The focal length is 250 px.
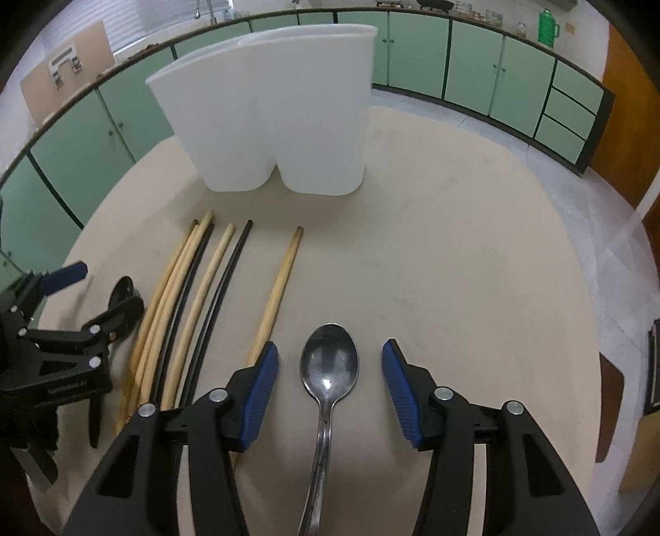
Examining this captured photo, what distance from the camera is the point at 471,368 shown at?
0.368ft

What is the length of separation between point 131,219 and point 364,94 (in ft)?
0.821

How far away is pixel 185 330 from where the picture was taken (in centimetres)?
13.3

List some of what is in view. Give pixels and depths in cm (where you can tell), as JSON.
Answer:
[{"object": "white two-compartment holder", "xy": [280, 124], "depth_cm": 12.7}, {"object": "metal spoon", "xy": [330, 367], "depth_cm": 11.6}, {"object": "brown chair seat", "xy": [610, 396]}]

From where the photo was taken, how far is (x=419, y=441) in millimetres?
63

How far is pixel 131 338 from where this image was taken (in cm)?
13.4

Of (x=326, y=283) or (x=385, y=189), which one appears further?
(x=385, y=189)

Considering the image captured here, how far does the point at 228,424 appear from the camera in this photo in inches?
2.59

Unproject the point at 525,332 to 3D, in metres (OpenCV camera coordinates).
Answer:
(0.117, 0.031, 0.116)

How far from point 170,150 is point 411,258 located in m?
0.351

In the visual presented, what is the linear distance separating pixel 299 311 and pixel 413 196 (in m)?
0.119

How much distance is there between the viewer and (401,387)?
3.45 inches

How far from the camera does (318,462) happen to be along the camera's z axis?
9.6 cm

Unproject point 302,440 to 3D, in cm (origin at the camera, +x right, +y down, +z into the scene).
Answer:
(-1.3, 7.6, 10.2)

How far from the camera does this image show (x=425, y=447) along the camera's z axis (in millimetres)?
63

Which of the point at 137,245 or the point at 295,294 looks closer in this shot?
the point at 295,294

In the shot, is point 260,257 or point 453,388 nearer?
point 453,388

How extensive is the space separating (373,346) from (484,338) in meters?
0.064
